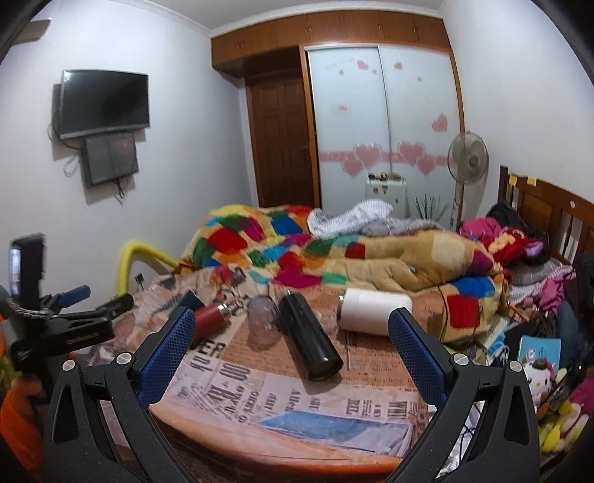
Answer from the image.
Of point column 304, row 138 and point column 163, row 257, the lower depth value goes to point column 163, row 257.
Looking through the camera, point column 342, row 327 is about 41.7 centimetres away.
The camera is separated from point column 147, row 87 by 112.7 centimetres.
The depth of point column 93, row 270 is 99.5 centimetres.
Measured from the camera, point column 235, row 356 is 41.2 centimetres away.
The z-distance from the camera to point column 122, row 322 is 59.0 centimetres.
